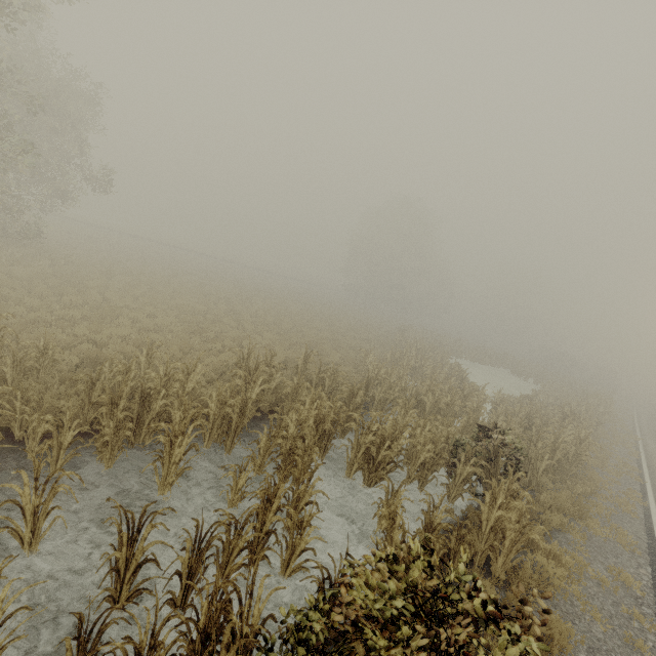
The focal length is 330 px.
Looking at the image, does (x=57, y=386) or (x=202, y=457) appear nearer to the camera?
(x=202, y=457)

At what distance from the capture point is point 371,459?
27.6ft

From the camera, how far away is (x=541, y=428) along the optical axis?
13.2 m

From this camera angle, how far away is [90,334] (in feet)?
36.5

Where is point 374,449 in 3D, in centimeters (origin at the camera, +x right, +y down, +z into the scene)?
(119, 309, 834)

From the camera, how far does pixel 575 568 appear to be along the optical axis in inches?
293

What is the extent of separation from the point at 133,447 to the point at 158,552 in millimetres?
2576

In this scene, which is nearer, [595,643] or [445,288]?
[595,643]

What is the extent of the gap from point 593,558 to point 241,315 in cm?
1907

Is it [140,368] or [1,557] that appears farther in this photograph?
[140,368]

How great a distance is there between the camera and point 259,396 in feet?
29.2

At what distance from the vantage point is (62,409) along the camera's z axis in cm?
709

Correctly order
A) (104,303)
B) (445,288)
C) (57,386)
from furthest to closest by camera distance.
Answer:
1. (445,288)
2. (104,303)
3. (57,386)

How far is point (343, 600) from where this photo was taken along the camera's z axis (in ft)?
11.4

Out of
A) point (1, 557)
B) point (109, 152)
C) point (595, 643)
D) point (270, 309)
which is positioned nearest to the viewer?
point (1, 557)

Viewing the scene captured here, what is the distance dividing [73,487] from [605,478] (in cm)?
1852

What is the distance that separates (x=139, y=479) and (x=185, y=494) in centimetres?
94

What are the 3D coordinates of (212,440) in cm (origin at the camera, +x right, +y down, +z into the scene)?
(-277, 270, 789)
